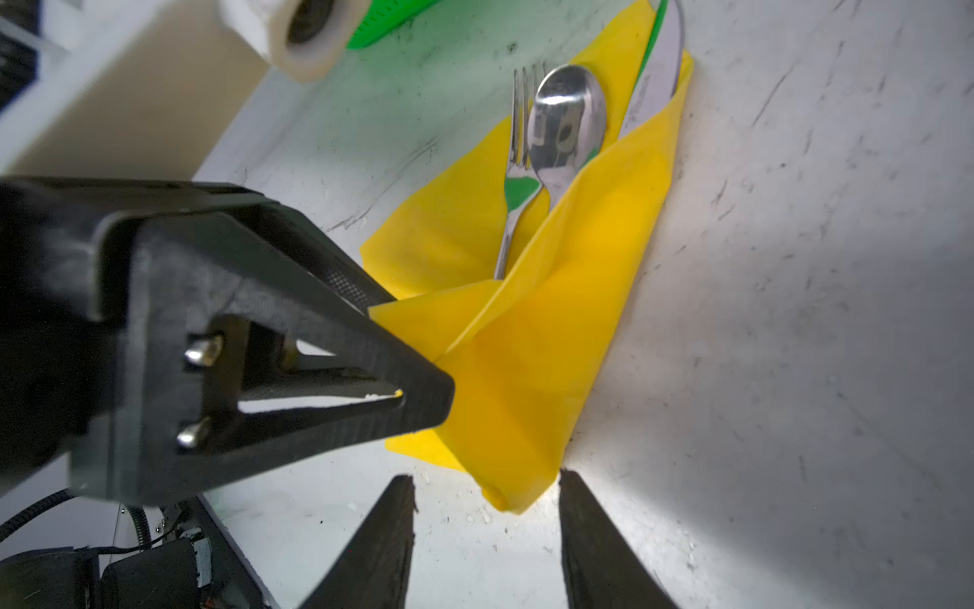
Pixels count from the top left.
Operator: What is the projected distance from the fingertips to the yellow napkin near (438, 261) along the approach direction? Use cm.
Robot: 12 centimetres.
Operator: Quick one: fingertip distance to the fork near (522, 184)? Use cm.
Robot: 13 centimetres.
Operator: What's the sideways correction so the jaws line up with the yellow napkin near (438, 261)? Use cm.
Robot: Left 2 centimetres.
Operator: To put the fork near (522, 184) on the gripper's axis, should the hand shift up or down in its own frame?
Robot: Up.
